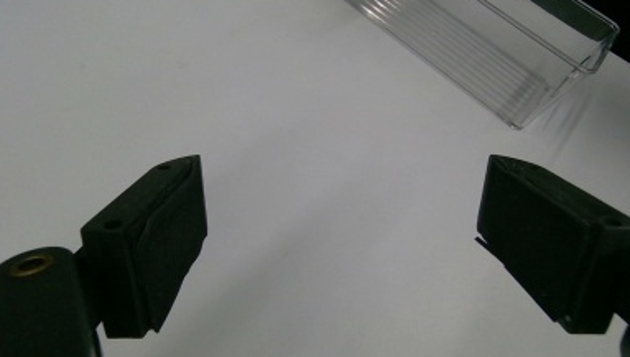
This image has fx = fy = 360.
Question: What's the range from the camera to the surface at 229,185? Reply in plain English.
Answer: It's 23 centimeters away.

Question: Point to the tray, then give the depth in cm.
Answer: 481,45, 37 centimeters

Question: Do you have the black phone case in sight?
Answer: No

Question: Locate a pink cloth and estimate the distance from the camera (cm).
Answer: I can't find the pink cloth in this picture.

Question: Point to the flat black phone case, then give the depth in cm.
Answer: I can't find the flat black phone case in this picture.

